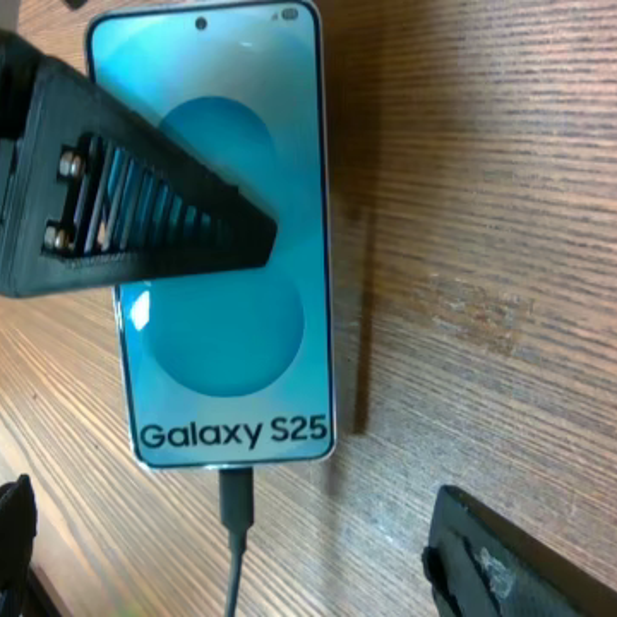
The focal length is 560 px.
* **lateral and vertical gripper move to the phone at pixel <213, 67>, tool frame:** 0.01 metres to the left; 0.07 metres up
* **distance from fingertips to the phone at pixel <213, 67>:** 0.12 metres
